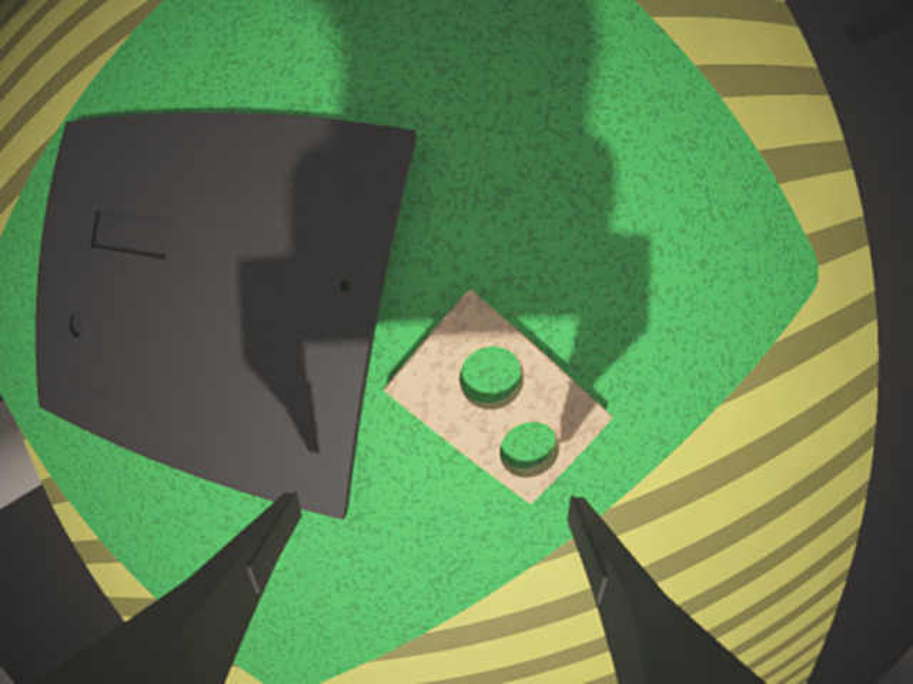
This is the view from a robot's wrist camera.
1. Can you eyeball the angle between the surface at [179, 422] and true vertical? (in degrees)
90
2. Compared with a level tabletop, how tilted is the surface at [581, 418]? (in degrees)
0
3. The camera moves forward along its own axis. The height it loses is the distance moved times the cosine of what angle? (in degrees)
9
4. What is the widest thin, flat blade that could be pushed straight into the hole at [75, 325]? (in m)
0.01
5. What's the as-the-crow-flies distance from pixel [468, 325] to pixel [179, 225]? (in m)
0.12
